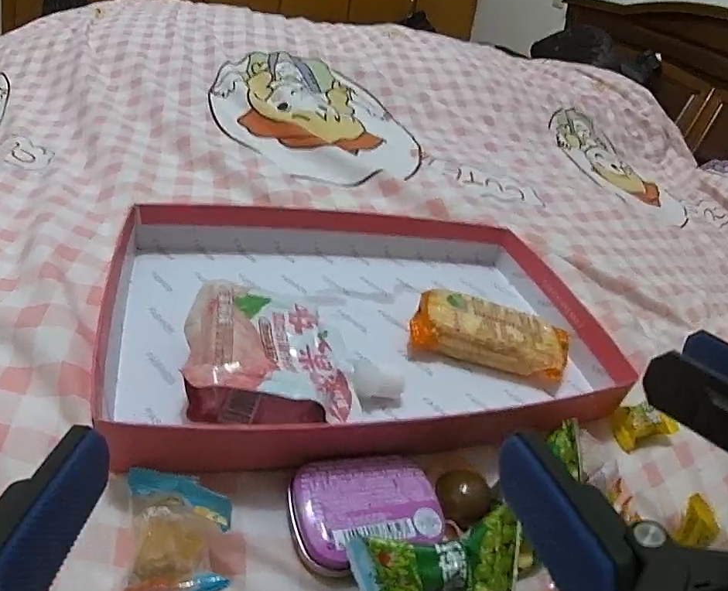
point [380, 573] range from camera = 0.13m
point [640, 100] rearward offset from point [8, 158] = 0.59m
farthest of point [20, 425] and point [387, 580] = Point [20, 425]
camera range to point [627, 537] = 0.07m
